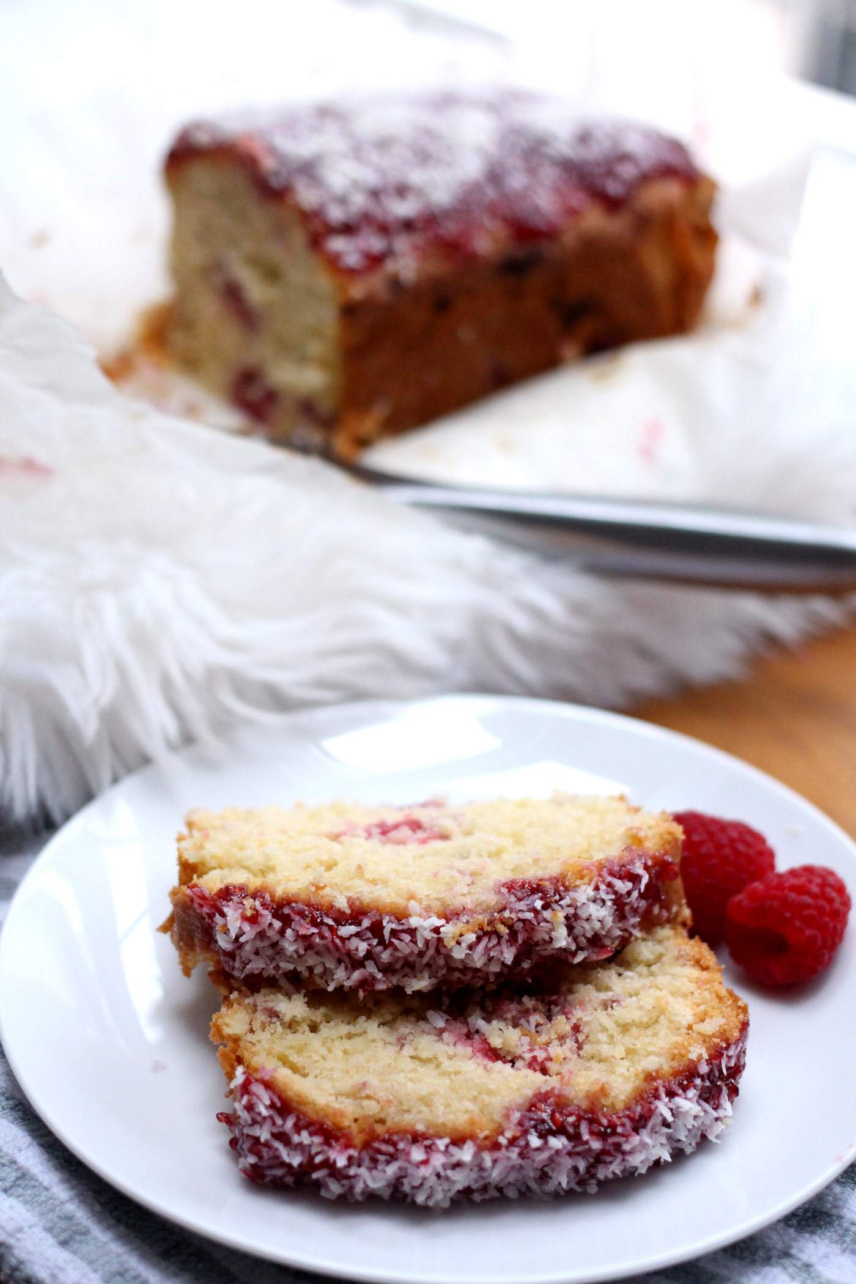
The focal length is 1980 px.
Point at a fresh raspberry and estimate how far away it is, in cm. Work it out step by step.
Pixel: (719, 867)
Edges: (707, 943), (727, 820)
Span in pixels = √((727 - 707)² + (943 - 820)²) = 125 px
Real span ≈ 2.4 cm
Distance from the camera = focal length · real span / span in pixels = 1980 · 2.4 / 125 = 38.0 cm
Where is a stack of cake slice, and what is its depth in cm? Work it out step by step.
Pixel: (456, 995)
Edges: (178, 953), (745, 1037)
Span in pixels = √((745 - 178)² + (1037 - 953)²) = 573 px
Real span ≈ 9.9 cm
Distance from the camera = focal length · real span / span in pixels = 1980 · 9.9 / 573 = 34.2 cm
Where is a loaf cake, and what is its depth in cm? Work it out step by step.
Pixel: (420, 252)
Edges: (177, 287), (708, 217)
Span in pixels = √((708 - 177)² + (287 - 217)²) = 536 px
Real span ≈ 15.5 cm
Distance from the camera = focal length · real span / span in pixels = 1980 · 15.5 / 536 = 57.3 cm
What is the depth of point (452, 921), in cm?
33.9
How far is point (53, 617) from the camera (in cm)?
41.7
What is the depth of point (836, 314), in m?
0.572
